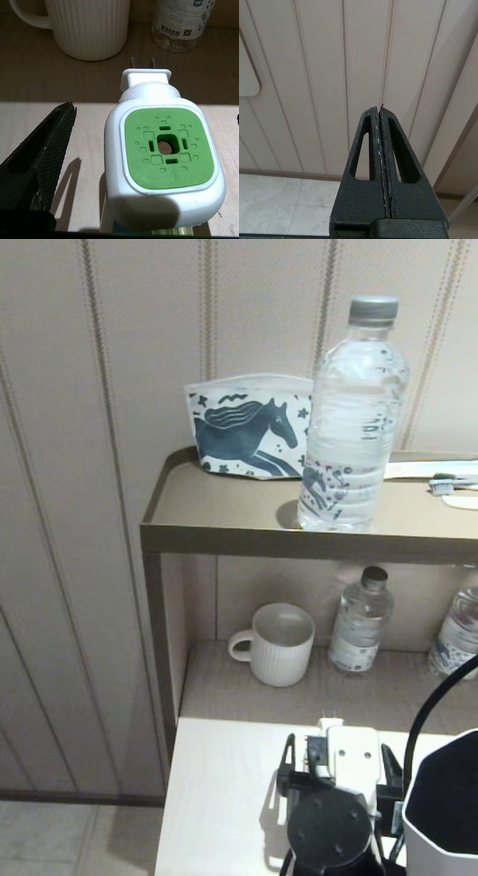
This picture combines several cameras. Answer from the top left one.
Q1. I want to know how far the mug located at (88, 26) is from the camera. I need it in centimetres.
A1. About 23.5 centimetres from the camera.

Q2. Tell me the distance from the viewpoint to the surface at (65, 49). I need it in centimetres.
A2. It's roughly 26.8 centimetres from the lens.

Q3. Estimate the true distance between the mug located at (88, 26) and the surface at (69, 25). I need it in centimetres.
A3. Roughly 2.1 centimetres.

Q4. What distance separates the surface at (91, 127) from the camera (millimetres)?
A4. It's 225 millimetres away.

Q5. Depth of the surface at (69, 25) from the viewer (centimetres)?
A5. The surface at (69, 25) sits about 23.7 centimetres away.

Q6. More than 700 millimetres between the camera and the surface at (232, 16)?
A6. nope

